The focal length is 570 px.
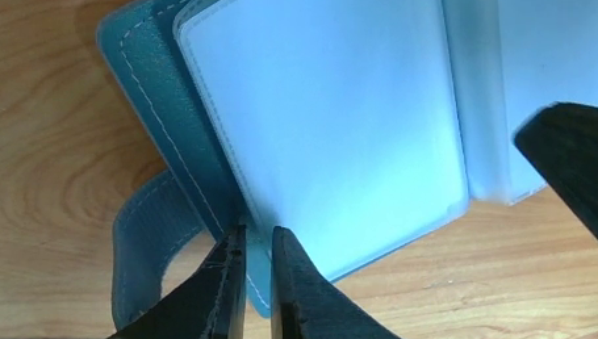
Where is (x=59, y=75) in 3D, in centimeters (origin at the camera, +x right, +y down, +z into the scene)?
(-4.9, -1.9, 11.3)

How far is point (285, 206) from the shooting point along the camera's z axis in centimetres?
14.3

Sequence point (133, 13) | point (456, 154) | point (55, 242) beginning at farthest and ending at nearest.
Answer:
1. point (456, 154)
2. point (55, 242)
3. point (133, 13)

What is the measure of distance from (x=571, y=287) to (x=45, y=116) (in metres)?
0.22

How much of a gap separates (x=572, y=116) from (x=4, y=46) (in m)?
0.11

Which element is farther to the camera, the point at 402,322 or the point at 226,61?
the point at 402,322

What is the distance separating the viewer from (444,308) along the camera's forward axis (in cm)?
21.4

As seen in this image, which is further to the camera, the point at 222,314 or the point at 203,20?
the point at 203,20

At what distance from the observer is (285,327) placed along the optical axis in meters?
0.09

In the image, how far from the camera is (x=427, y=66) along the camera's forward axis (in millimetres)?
140

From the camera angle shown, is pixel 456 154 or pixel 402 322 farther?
pixel 402 322

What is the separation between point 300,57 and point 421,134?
4.4 cm

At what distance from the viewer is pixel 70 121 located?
0.12 metres

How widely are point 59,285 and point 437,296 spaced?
131 mm

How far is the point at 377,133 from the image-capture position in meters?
0.14

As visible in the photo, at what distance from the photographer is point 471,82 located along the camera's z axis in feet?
0.48

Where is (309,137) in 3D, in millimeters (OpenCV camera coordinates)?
(2, -8, 136)

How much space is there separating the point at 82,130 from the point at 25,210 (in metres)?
0.02

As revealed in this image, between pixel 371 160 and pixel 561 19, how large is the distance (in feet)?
0.19

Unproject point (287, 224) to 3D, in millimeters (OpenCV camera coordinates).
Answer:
(-3, 14, 146)

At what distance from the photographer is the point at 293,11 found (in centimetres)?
11.8

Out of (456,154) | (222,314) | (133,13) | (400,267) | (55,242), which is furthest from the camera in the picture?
(400,267)

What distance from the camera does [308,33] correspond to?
4.81 inches
